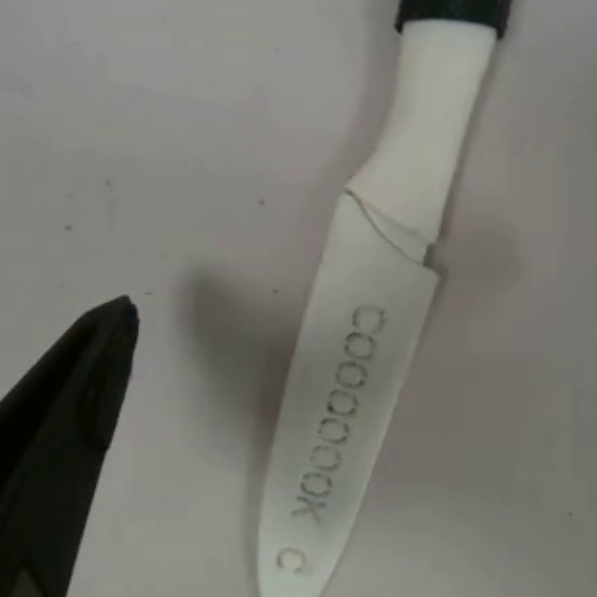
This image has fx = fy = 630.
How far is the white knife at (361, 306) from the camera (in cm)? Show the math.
Real span ≈ 2.5 cm
Edge pixels: (313, 292), (422, 324)
Span in the image = √((422 - 313)² + (324 - 292)²) = 114 px
Depth = focal length × real span / span in the image = 630 × 2.5 / 114 = 13.8 cm
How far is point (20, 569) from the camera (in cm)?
7.4
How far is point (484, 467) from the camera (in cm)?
15.6
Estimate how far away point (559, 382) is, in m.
0.15
